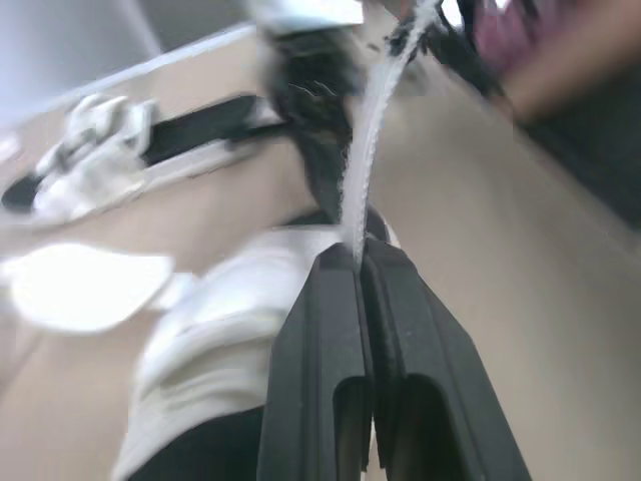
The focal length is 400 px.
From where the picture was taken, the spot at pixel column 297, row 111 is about 21.7cm away.
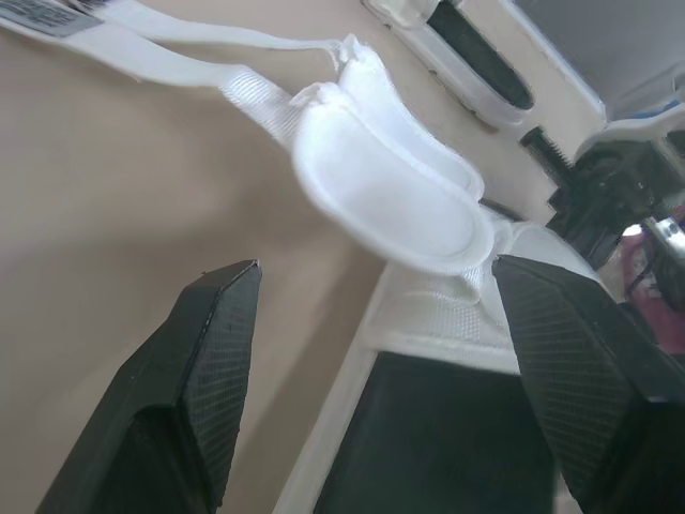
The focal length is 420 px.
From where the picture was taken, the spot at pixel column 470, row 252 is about 12.7cm away.
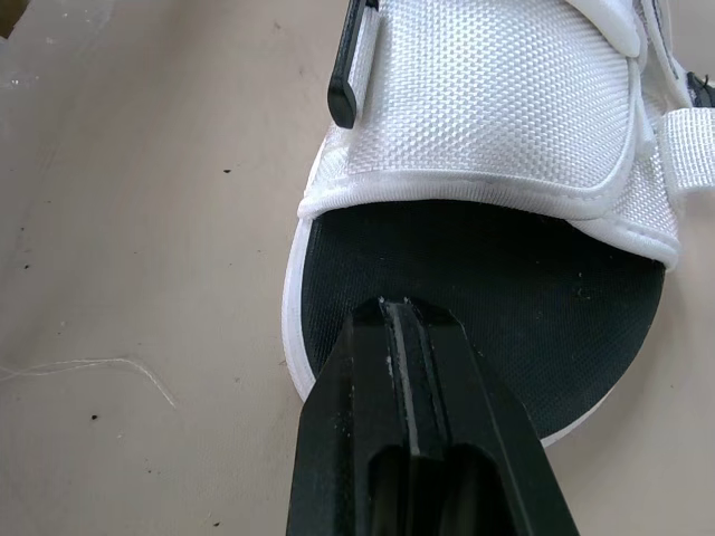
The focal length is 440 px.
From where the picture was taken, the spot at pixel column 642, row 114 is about 11.1cm away.
